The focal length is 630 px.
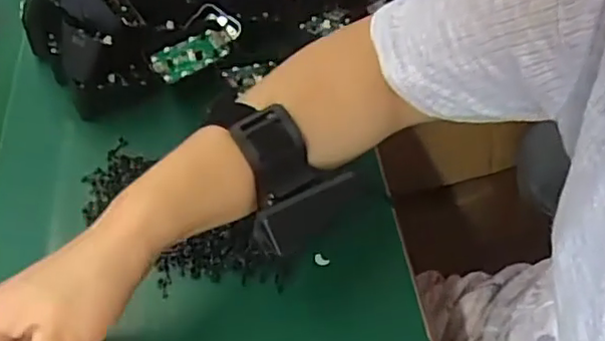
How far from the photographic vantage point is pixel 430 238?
2.693 feet

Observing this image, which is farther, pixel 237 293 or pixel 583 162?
pixel 237 293

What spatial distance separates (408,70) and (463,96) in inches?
1.30

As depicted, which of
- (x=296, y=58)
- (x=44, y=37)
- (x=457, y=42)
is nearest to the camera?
(x=457, y=42)

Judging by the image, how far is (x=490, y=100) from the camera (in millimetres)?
342

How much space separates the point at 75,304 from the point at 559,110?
0.841 ft

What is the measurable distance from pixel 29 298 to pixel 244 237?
15.1cm

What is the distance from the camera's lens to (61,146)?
0.54 m

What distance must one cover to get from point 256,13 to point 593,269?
1.207 ft

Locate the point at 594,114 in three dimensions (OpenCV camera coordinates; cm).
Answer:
(12.1, -2.3, 26.3)

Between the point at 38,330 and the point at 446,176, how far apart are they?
550 millimetres

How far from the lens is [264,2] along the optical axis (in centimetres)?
53.4

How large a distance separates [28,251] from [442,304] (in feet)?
1.16

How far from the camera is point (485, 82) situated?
32.8cm

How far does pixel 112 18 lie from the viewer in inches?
19.42

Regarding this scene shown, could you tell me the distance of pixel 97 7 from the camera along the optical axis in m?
0.49

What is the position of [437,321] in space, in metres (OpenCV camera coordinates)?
(0.109, 0.122, 0.509)

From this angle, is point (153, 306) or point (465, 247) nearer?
point (153, 306)

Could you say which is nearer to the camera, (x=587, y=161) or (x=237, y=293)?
(x=587, y=161)

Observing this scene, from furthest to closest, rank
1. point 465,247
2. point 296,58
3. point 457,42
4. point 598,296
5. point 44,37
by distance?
1. point 465,247
2. point 44,37
3. point 296,58
4. point 457,42
5. point 598,296

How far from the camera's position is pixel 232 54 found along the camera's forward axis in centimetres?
50.7

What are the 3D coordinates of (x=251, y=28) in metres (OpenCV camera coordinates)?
(-0.043, -0.120, 0.531)

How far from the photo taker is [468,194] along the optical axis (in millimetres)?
806
